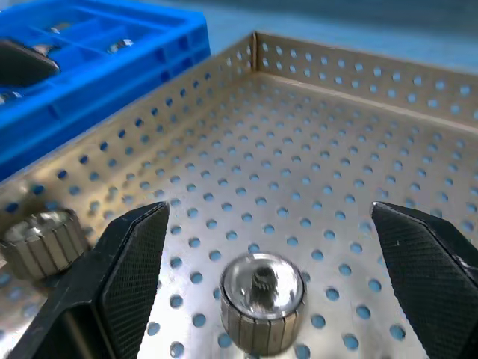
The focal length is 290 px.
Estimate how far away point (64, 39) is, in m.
0.30
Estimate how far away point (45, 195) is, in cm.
17.8
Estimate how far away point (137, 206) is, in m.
0.19
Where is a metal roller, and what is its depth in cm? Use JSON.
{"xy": [263, 287], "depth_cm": 12.1}
